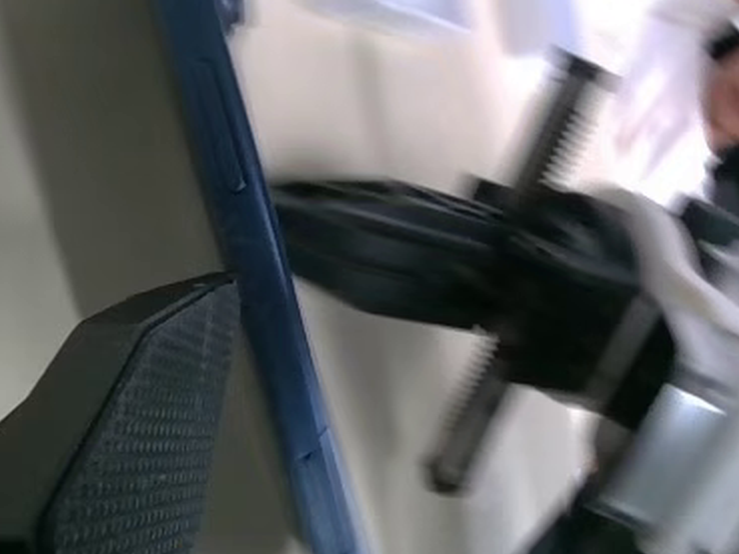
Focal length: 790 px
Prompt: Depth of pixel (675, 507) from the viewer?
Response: Around 16.2 cm

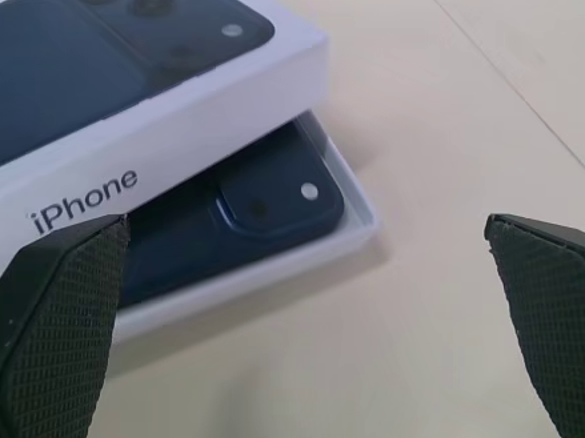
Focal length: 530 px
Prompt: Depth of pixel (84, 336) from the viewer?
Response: Around 7.6 cm

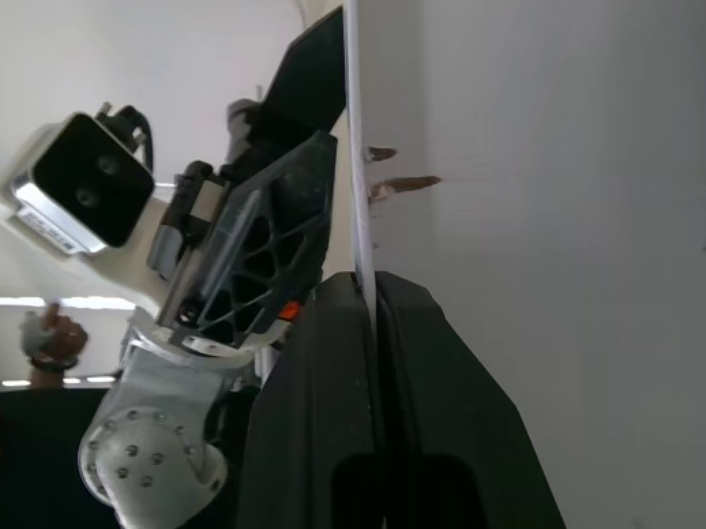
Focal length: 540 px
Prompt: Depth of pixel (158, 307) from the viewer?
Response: Around 19.7 cm

